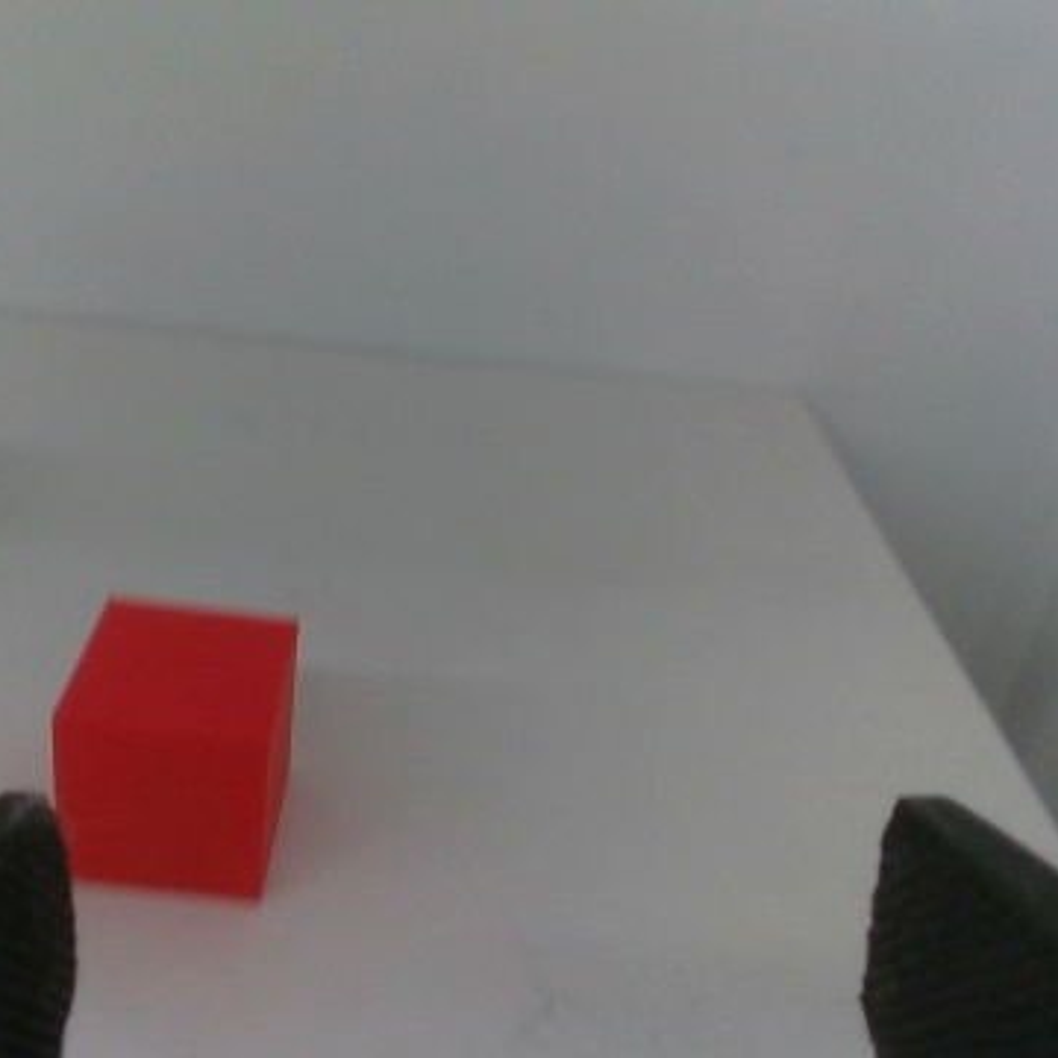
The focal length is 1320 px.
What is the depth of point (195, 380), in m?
0.636
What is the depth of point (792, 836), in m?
0.379
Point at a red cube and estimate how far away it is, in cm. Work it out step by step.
Position in the image: (177, 700)
Edge pixels: (154, 887), (185, 609)
Span in pixels = √((185 − 154)² + (887 − 609)²) = 280 px
Actual span ≈ 7.0 cm
Depth = focal length × actual span ÷ span in pixels = 1320 × 7.0 ÷ 280 = 33.0 cm
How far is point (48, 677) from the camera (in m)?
0.412
